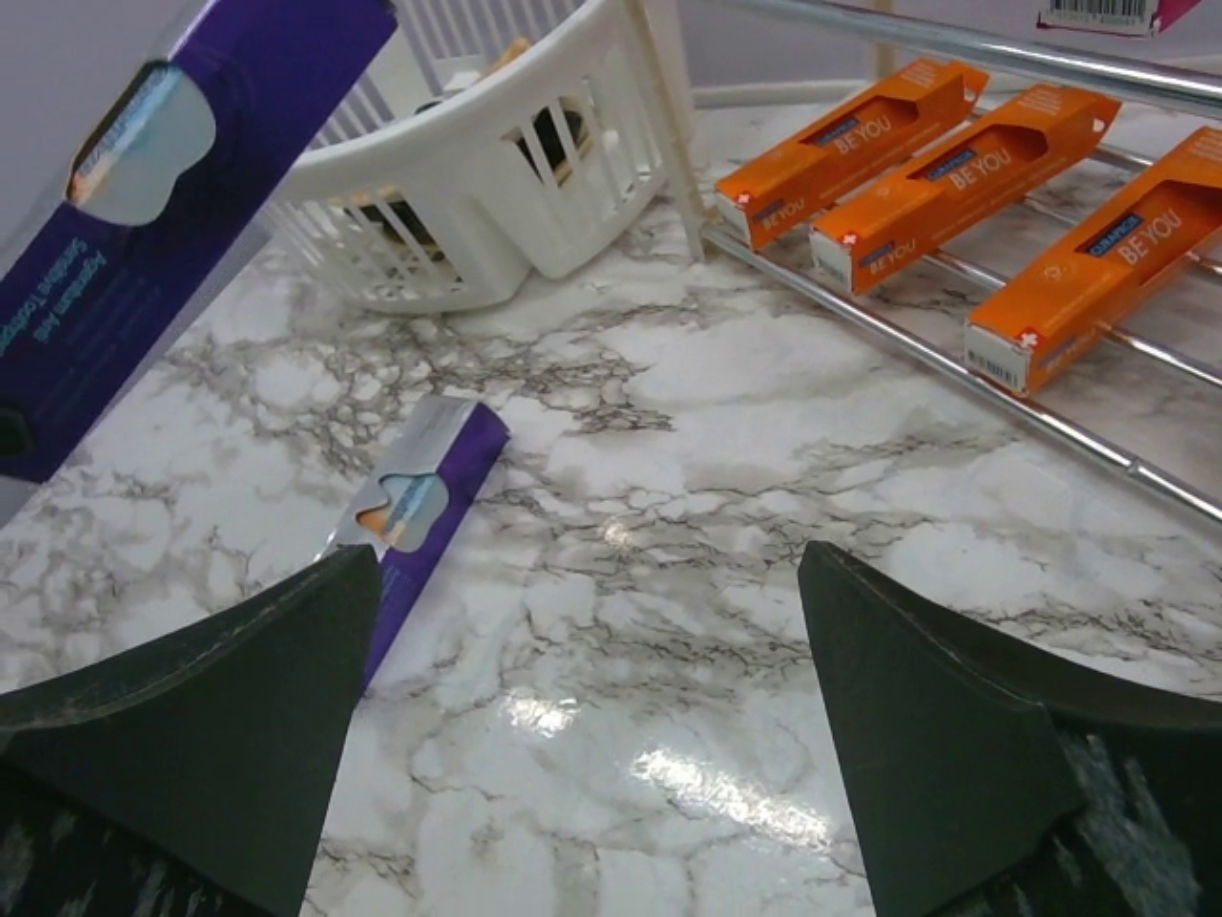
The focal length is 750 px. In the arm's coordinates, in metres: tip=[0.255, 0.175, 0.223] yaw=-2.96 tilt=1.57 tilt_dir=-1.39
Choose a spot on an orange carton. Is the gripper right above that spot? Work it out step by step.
Orange carton: at (1096, 276)
Spot straight below the gripper: (775, 827)
Gap right in the image ≈ 0.181 m
Gap up in the image ≈ 0.188 m
Image right, in the arm's axes = (cos(yaw), sin(yaw)) = (cos(-2.96), sin(-2.96)) = (-0.984, -0.181)
Image up, in the arm's axes = (-sin(yaw), cos(yaw)) = (0.181, -0.984)
Move = gap right × image right + gap up × image up = 0.181 × (-0.984, -0.181) + 0.188 × (0.181, -0.984) = (-0.144, -0.218) m
Target = tip + move = (0.255, 0.175) + (-0.144, -0.218) = (0.111, -0.043) m
Length of the move = √((-0.144)² + (-0.218)²) = 0.261 m
Lined up (within 0.02 m)? 0.261 ≥ 0.02, so no
